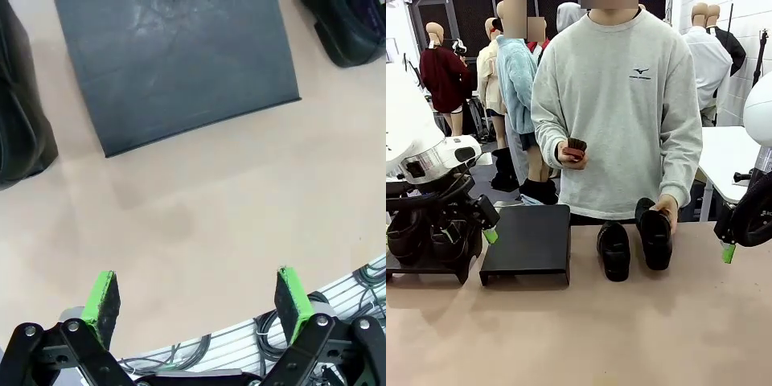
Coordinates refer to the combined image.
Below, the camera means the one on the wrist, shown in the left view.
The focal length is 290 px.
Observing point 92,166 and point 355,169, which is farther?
point 355,169

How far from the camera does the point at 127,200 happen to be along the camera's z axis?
34.1cm

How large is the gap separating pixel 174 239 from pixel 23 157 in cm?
20.8

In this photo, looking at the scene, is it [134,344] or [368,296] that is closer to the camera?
[134,344]

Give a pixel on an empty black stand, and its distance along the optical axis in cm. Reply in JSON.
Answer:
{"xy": [172, 73], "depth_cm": 25.6}

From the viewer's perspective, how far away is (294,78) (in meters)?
0.278

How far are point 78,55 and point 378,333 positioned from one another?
0.943 ft

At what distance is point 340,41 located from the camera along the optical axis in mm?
298

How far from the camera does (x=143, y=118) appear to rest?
0.267m

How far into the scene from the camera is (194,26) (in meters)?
0.242

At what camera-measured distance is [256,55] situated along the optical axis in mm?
263

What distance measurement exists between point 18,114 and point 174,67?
145mm

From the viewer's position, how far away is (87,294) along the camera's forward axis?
1.156ft

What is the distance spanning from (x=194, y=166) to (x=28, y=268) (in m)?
0.259

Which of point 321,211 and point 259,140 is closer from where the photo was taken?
point 259,140

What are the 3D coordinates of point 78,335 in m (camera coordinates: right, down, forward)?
(-0.040, 0.049, 0.088)

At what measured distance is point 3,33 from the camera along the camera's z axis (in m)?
0.204

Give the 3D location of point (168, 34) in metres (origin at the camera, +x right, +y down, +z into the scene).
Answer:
(-0.022, -0.146, 0.241)
